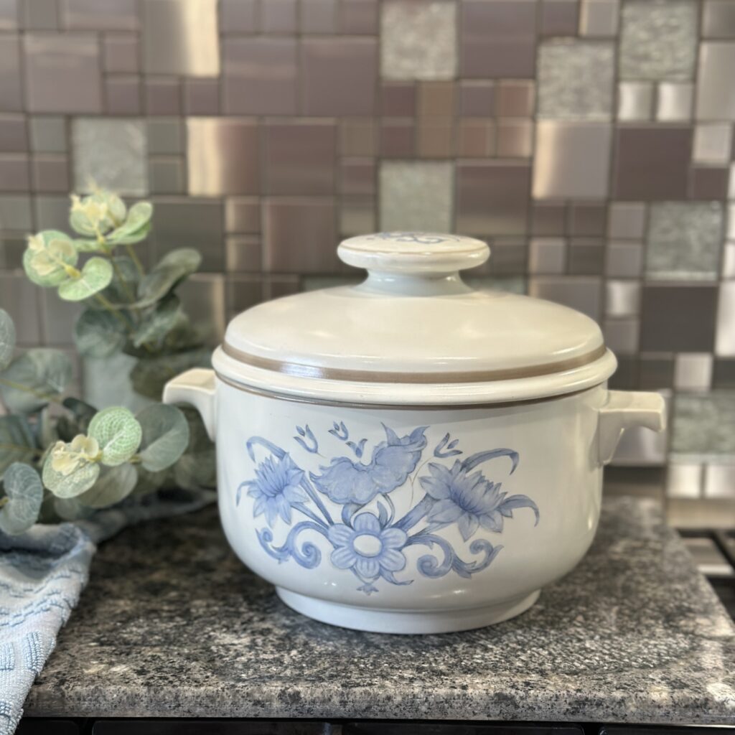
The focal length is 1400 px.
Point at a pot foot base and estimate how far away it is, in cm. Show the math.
Position in the image: (403, 616)
Opposite edges: (282, 601), (527, 609)
Span in pixels = sqrt((527 - 282)**2 + (609 - 601)**2) = 245 px
Physical span ~ 13.2 cm
Depth = focal length * physical span / span in pixels = 1400 * 13.2 / 245 = 75.4 cm
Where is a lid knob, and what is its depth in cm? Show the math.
Position in the image: (413, 253)
Opposite edges: (336, 251), (489, 253)
Span in pixels = sqrt((489 - 336)**2 + (253 - 251)**2) = 153 px
Physical span ~ 8.1 cm
Depth = focal length * physical span / span in pixels = 1400 * 8.1 / 153 = 74.1 cm
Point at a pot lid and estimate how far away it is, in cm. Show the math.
Position in the image: (414, 332)
Opposite edges: (228, 332), (602, 338)
Span in pixels = sqrt((602 - 228)**2 + (338 - 332)**2) = 374 px
Physical span ~ 19.1 cm
Depth = focal length * physical span / span in pixels = 1400 * 19.1 / 374 = 71.5 cm
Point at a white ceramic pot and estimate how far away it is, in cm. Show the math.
Position in the image: (410, 438)
Opposite edges: (164, 398), (660, 428)
Span in pixels = sqrt((660 - 164)**2 + (428 - 398)**2) = 497 px
Physical span ~ 25.5 cm
Depth = focal length * physical span / span in pixels = 1400 * 25.5 / 497 = 71.8 cm
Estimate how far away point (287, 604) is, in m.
0.79
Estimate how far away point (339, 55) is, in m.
0.90
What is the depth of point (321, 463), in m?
0.71
